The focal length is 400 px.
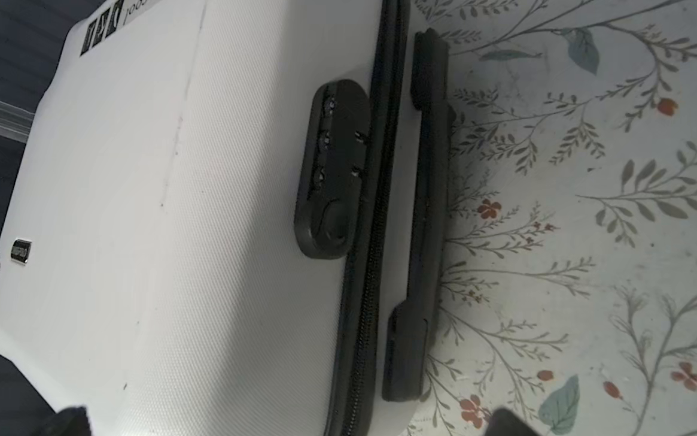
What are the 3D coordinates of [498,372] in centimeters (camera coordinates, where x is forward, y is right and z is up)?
(28.0, 9.2, -9.2)

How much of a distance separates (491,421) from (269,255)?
0.099 meters

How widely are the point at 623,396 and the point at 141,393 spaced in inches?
9.65

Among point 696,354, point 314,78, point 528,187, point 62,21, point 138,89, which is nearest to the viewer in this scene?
point 314,78

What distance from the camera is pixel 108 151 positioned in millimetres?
216

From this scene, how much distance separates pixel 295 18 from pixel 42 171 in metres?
0.252

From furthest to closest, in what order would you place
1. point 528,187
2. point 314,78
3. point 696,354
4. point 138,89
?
point 528,187 → point 696,354 → point 138,89 → point 314,78

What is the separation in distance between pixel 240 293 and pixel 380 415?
0.412 ft

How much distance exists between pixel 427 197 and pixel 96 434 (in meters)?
0.204

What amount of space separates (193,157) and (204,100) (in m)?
0.025

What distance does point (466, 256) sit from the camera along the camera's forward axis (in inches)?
12.08

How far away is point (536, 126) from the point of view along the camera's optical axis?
0.298 metres

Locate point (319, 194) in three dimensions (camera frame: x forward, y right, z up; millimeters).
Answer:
(180, -14, 10)

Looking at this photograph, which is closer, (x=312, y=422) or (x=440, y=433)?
(x=312, y=422)

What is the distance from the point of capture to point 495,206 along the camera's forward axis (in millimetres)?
303

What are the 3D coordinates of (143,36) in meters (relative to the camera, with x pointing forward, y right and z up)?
(0.220, -0.123, 0.101)

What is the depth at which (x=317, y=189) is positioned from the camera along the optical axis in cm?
18.1

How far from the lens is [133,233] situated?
17.8cm

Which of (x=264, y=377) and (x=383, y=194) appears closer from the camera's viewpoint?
(x=264, y=377)

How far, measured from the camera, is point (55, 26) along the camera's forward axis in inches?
21.76

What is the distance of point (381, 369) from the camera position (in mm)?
234

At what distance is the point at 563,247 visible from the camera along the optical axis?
27.4 cm

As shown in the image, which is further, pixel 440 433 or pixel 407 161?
pixel 440 433
